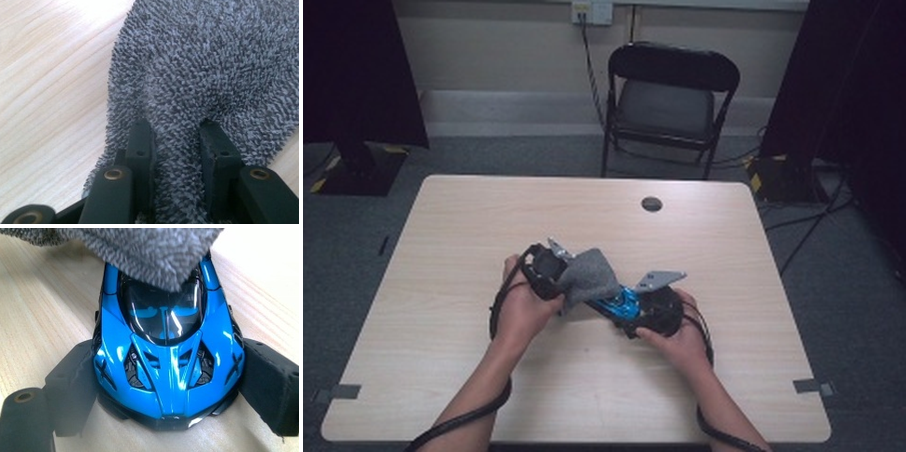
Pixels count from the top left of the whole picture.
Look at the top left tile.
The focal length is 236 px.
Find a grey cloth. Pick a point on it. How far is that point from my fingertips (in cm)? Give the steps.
Where the fingertips would meet: pixel (170, 138), depth ≈ 11.4 cm
Grey cloth: pixel (223, 68), depth ≈ 9.7 cm
Forward = object depth - fingertip depth = 9.7 - 11.4 = -1.7 cm
Right of the fingertips ≈ 2.1 cm
Down from the fingertips ≈ -3.0 cm
Total distance = √(forward² + right² + down²) = √((-1.7)² + 2.1² + (-3.0)²) = 4.0 cm
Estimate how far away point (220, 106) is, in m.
0.10
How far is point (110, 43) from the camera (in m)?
0.19
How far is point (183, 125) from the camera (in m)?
0.10
